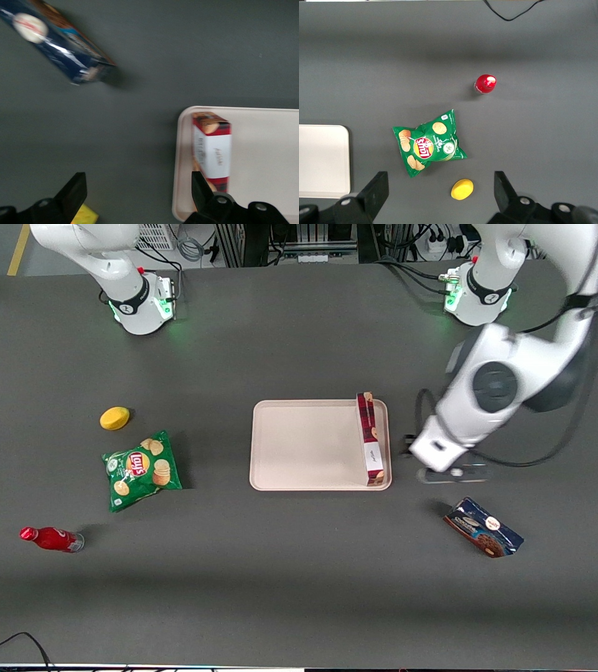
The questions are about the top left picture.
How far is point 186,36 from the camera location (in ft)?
1.06

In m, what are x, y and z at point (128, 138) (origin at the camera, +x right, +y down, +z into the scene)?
(-0.046, 0.048, 0.366)

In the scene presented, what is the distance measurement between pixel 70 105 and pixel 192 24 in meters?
0.27

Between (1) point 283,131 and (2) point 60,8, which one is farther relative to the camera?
(1) point 283,131

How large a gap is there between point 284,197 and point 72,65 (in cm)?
49.8

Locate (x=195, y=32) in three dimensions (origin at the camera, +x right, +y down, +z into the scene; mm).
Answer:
(80, -147, 321)

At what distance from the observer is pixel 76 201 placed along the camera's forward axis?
0.13 meters

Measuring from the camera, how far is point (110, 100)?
1.141ft

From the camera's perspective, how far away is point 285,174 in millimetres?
388

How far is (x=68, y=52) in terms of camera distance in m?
0.22

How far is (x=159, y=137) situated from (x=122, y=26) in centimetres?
22.0

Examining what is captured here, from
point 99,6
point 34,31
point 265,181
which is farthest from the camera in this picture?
point 265,181

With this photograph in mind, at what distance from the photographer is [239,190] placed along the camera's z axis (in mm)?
395

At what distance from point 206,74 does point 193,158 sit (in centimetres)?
16.8

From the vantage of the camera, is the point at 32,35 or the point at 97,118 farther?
the point at 97,118

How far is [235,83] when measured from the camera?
0.34 metres

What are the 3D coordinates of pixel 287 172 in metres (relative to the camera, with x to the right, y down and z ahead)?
(0.292, 0.124, 0.386)

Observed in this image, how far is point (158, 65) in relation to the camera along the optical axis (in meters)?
0.33

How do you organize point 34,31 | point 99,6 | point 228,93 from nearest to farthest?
point 34,31 < point 99,6 < point 228,93

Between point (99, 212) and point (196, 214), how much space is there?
1.281 feet

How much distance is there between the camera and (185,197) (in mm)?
396

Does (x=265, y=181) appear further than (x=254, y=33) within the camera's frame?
Yes

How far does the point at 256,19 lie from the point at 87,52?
293 millimetres
